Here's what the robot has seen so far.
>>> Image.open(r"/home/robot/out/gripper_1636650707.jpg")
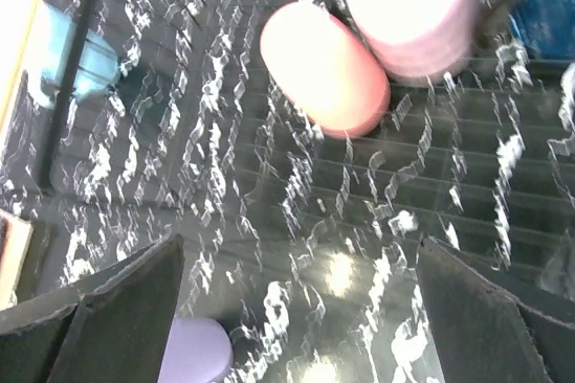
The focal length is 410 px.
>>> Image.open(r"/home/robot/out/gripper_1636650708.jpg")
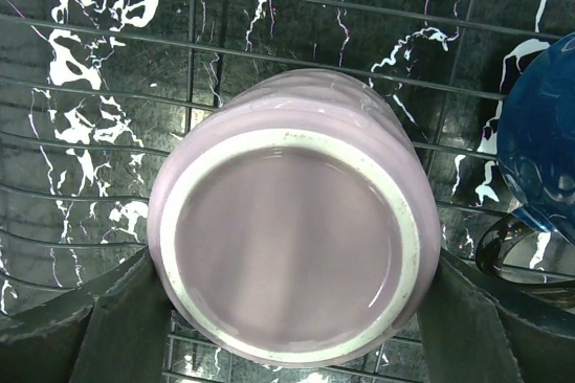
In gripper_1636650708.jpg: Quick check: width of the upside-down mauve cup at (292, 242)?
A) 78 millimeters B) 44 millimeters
A

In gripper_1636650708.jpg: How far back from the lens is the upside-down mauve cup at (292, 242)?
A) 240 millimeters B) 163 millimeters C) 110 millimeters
C

